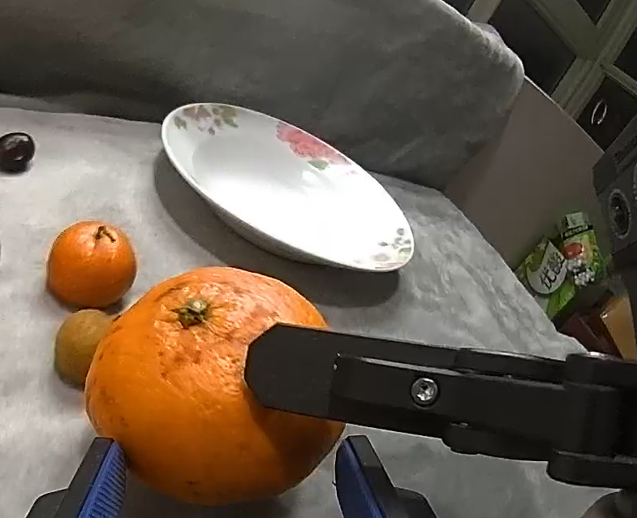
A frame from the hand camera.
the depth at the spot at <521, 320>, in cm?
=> about 43 cm
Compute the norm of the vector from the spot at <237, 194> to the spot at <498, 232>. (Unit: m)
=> about 0.56 m
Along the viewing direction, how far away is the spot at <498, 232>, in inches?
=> about 30 in
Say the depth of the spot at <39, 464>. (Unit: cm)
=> about 13 cm
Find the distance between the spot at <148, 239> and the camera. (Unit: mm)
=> about 248 mm
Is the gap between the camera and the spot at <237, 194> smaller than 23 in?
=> yes
